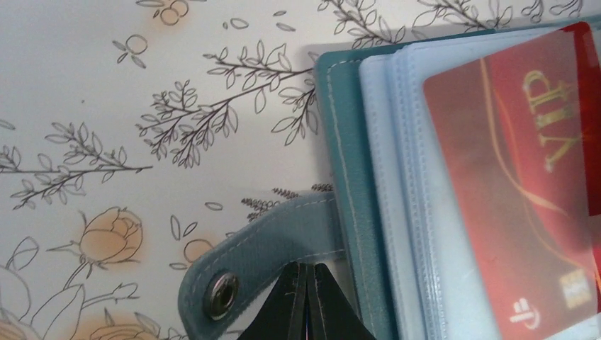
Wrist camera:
| estimated depth of the teal card holder at (347, 178) (millimetres) | 86 |
| lens-to-surface at (318, 63) distance (millimetres) | 86 |
| depth reading for the surface at (21, 110) (millimetres) | 87 |
| 3D dist the surface at (318, 63) to the teal card holder at (347, 178) (millimetres) | 33 |
| depth at the surface at (521, 282) (millimetres) | 89 |
| depth reading for the surface at (149, 171) (millimetres) | 92 |
| measured depth of the surface at (221, 47) (millimetres) | 92 |
